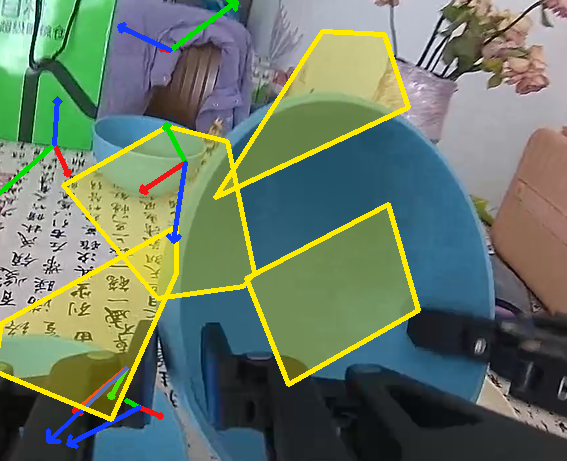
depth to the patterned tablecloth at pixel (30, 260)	42.1 centimeters.
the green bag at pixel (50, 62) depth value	59.4 centimeters.
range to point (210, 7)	265.3 centimeters.
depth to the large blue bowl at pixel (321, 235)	20.7 centimeters.
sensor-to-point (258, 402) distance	9.7 centimeters.
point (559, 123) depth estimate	86.4 centimeters.
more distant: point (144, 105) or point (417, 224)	Point (144, 105).
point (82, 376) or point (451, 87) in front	Point (82, 376).
